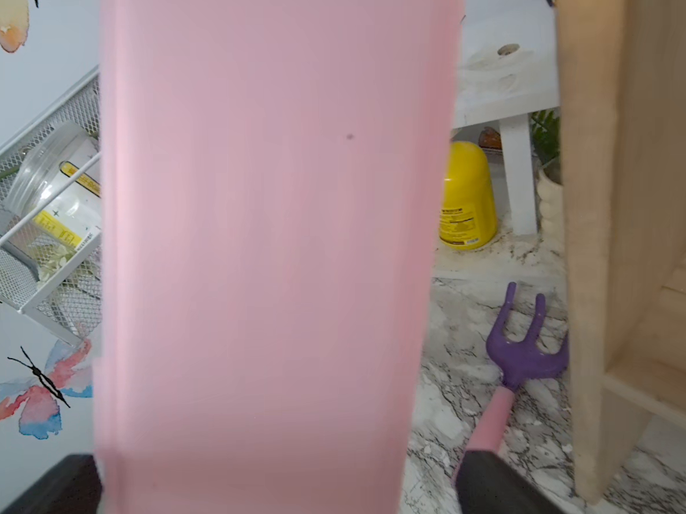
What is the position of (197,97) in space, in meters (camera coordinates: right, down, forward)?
(-0.027, -0.027, 0.067)

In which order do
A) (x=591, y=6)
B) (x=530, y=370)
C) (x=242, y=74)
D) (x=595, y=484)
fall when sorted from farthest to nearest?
(x=530, y=370)
(x=595, y=484)
(x=591, y=6)
(x=242, y=74)

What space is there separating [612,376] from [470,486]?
145 mm

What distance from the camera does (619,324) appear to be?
0.201 m

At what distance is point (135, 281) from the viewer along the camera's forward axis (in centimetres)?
7.2

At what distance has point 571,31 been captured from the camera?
113 millimetres

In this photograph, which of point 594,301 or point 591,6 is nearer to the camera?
point 591,6

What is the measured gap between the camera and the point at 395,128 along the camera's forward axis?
76 millimetres

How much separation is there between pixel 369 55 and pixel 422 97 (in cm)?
1.2

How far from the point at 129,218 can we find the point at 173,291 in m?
0.016

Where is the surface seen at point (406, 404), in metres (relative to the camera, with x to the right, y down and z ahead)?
(0.013, 0.030, 0.090)

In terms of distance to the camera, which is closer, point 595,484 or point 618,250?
point 618,250

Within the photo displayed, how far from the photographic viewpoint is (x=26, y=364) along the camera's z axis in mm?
401

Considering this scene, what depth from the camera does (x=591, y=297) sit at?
0.180 meters

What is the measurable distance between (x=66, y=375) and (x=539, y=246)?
59.9 cm

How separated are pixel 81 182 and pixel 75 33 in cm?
22.0

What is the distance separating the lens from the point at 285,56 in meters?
0.069

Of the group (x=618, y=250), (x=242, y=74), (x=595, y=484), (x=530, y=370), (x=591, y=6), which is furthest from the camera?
(x=530, y=370)

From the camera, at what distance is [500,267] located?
51.1 centimetres

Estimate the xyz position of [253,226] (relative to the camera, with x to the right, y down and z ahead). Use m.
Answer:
(-0.018, -0.006, 0.074)

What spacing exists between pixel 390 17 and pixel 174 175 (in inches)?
1.85

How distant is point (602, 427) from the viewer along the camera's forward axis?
258 millimetres

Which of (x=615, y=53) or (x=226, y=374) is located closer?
(x=226, y=374)
